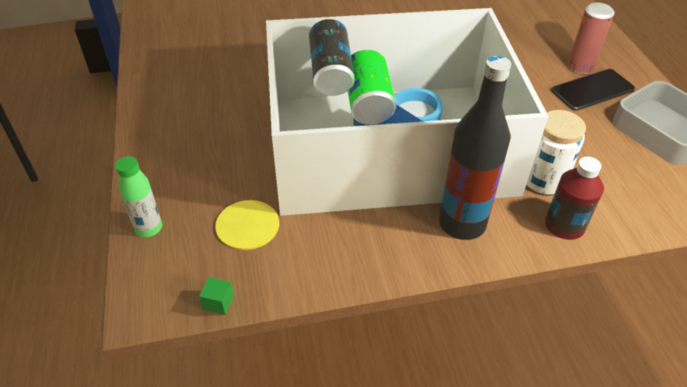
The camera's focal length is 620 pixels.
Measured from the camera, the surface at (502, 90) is 0.78 m away.
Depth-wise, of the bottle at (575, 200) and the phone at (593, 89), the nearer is the bottle.
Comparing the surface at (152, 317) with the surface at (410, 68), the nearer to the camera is the surface at (152, 317).
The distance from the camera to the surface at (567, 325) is 1.92 m.
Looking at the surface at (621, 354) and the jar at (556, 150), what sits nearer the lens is the jar at (556, 150).
